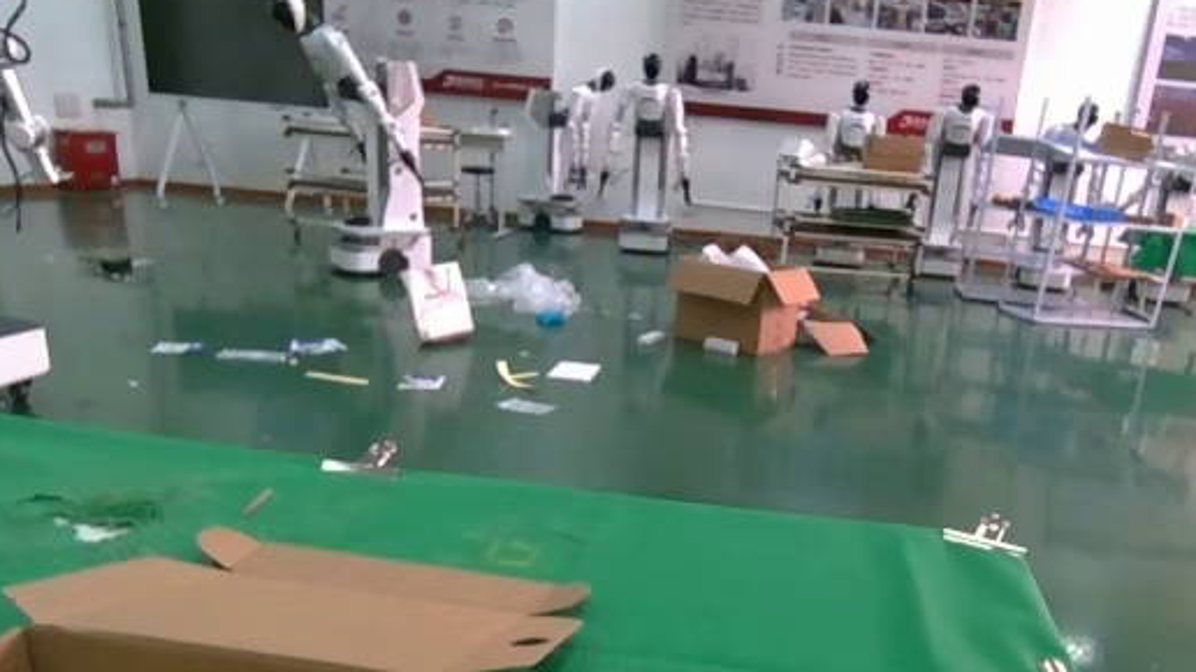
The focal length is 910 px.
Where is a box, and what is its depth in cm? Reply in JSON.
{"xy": [728, 304], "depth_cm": 444.1}
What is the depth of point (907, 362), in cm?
471.6
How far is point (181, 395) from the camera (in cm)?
339.9
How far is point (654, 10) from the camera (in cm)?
681.0
